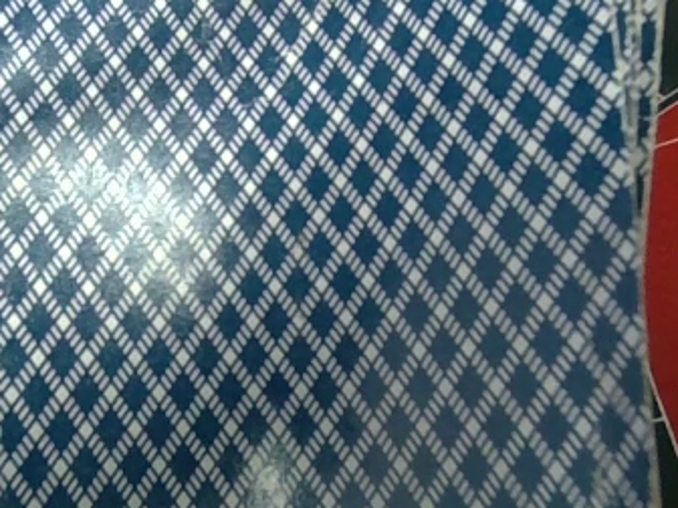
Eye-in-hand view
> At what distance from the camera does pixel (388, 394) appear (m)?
0.061 m.
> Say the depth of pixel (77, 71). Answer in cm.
6.7 cm.
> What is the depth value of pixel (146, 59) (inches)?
2.7 in.
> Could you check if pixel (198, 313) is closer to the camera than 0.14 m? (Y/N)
Y.
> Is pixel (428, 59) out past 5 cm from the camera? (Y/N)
Y.
